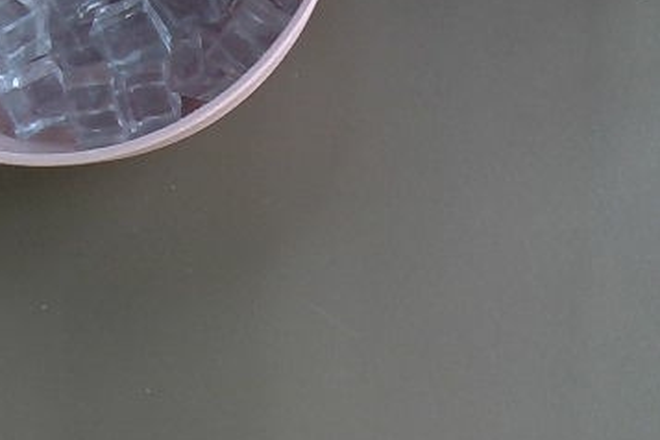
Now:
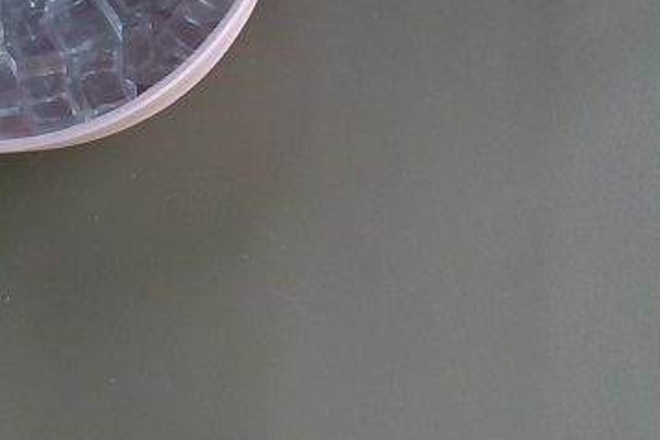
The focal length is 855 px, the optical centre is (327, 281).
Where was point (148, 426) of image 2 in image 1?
[182, 439]
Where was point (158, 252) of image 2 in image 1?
[195, 264]
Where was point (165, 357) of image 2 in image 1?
[200, 370]
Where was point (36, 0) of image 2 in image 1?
[84, 11]
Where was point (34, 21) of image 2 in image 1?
[82, 32]
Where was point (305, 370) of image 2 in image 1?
[341, 387]
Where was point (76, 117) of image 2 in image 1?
[122, 127]
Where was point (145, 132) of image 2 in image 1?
[185, 143]
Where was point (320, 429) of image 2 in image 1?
out of view
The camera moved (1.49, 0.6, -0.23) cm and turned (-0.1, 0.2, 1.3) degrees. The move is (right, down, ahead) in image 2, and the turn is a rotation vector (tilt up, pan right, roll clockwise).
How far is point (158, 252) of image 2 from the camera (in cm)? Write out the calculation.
Same point in image 1: (195, 264)
Lens distortion: small
With the camera's turn undone = (195, 264) rotated by (0.1, -0.2, -1.3) degrees = (192, 266)
Parallax in x = 192 - 158 = 34 px
Pixels from centre = 192 - 327 = -135 px
Depth = (focal length · move right - pixels from centre · move ahead) / parallax = (855 · 1.49 - (-135) · (-0.23)) / 34 = (1273.95 - 31.05) / 34 = 1242.9 / 34 = 36.6 cm
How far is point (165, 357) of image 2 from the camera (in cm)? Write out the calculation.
Same point in image 1: (200, 370)
Lens distortion: small
With the camera's turn undone = (200, 370) rotated by (0.1, -0.2, -1.3) degrees = (199, 371)
Parallax in x = 199 - 165 = 34 px
Pixels from centre = 199 - 327 = -128 px
Depth = (focal length · move right - pixels from centre · move ahead) / parallax = (855 · 1.49 - (-128) · (-0.23)) / 34 = (1273.95 - 29.44) / 34 = 1244.51 / 34 = 36.6 cm
